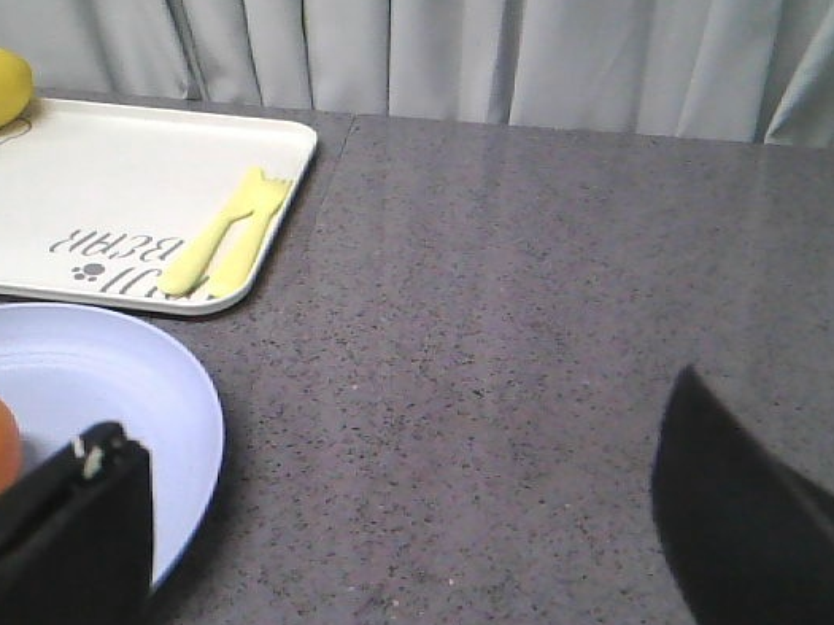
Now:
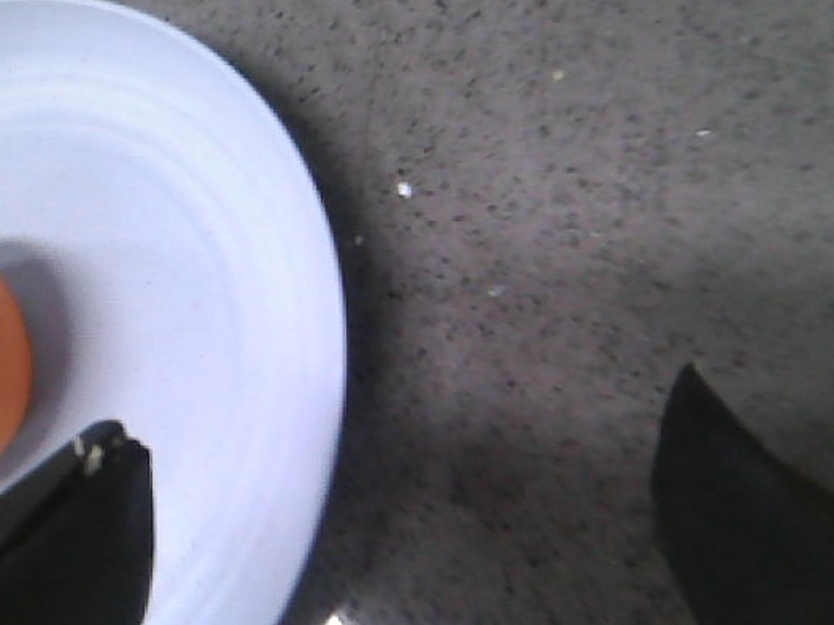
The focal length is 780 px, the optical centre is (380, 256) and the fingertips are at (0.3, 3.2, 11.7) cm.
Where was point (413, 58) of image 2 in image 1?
[278, 372]
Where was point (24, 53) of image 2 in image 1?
[55, 336]
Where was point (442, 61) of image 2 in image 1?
[294, 375]
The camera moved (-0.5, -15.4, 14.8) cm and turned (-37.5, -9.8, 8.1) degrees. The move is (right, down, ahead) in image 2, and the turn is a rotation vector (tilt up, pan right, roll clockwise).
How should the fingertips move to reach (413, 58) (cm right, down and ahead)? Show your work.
In image 1: (278, 372)
Lens distortion: small
Without the rotation = (278, 372) rotated by (37.5, 9.8, -8.1) degrees = (391, -170)
Parallax in y = -170 − 58 = -228 px
Pixels from centre = -170 − 256 = -426 px
Depth = (focal length × move down − pixels from centre × move ahead) ÷ parallax = (780 × (-15.4) − (-426) × 14.8) ÷ (-228) = (-12012 − (-6304.8)) ÷ (-228) = -5707.2 ÷ (-228) = 25.0 cm
Right of the camera = (x − centre x) × depth ÷ focal length = (413 − 380) × 25.0 ÷ 780 = 1.1 cm
Down from the camera = (y − centre y) × depth ÷ focal length = (58 − 256) × 25.0 ÷ 780 = -6.3 cm
From the fingertips = (right, down, depth) − fingertips = (1.1, -6.3, 25.0) − (0.3, 3.2, 11.7) = (0.8, -9.5, 13.3) cm
Between the fingers? no
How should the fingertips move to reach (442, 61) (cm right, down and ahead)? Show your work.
In image 1: (294, 375)
Lens distortion: small
Without the rotation = (294, 375) rotated by (37.5, 9.8, -8.1) degrees = (409, -170)
Parallax in y = -170 − 61 = -231 px
Pixels from centre = -170 − 256 = -426 px
Depth = (focal length × move down − pixels from centre × move ahead) ÷ parallax = (780 × (-15.4) − (-426) × 14.8) ÷ (-231) = (-12012 − (-6304.8)) ÷ (-231) = -5707.2 ÷ (-231) = 24.7 cm
Right of the camera = (x − centre x) × depth ÷ focal length = (442 − 380) × 24.7 ÷ 780 = 2.0 cm
Down from the camera = (y − centre y) × depth ÷ focal length = (61 − 256) × 24.7 ÷ 780 = -6.2 cm
From the fingertips = (right, down, depth) − fingertips = (2.0, -6.2, 24.7) − (0.3, 3.2, 11.7) = (1.7, -9.4, 13.0) cm
Between the fingers? no
